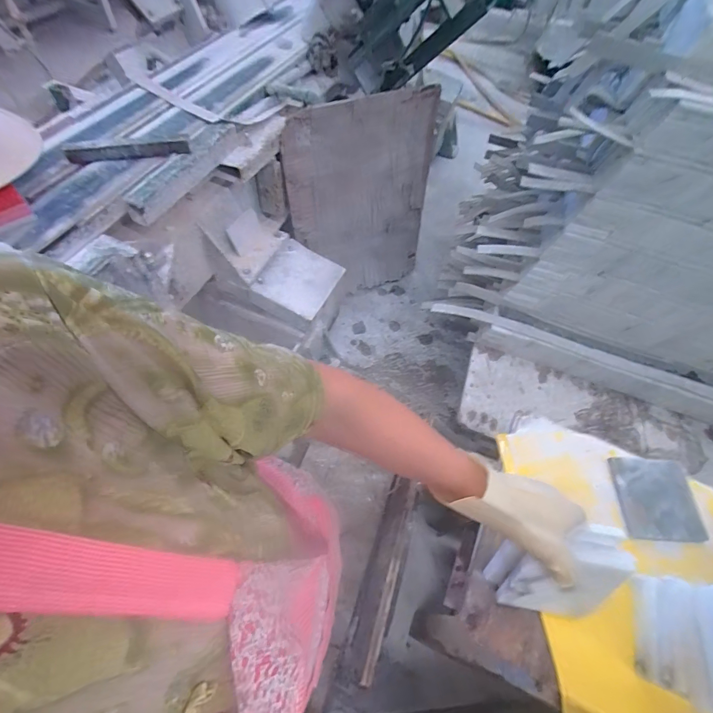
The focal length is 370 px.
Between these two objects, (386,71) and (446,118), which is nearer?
(386,71)

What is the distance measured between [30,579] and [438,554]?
3.673 ft

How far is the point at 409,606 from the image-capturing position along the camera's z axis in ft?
3.386

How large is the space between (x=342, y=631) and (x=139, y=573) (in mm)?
1091

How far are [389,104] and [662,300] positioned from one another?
1007mm

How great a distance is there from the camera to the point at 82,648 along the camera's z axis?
131mm

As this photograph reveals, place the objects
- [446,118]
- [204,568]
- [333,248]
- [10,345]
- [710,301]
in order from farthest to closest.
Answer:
[446,118] > [333,248] > [710,301] > [204,568] > [10,345]

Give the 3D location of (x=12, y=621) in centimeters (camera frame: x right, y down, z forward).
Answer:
(-11.2, 8.6, 11.9)

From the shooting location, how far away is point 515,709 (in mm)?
908

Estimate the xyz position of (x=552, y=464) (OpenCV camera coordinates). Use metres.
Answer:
(0.274, 0.150, 0.510)

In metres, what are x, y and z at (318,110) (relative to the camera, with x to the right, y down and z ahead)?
(-0.113, -0.732, 1.089)

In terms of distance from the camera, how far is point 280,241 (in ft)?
4.223

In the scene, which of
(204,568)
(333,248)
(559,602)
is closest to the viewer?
(204,568)

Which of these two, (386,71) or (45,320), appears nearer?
(45,320)

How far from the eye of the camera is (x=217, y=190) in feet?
3.512

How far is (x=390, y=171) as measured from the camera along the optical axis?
1321 millimetres

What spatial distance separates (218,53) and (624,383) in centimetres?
171.6

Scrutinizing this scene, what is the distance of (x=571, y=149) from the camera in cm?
103.3

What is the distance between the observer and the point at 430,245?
180.0 cm

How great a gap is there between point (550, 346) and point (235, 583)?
1243mm

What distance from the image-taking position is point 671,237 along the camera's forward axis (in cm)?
89.6

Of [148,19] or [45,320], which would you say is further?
[148,19]

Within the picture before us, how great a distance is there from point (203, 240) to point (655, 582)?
112.2 centimetres
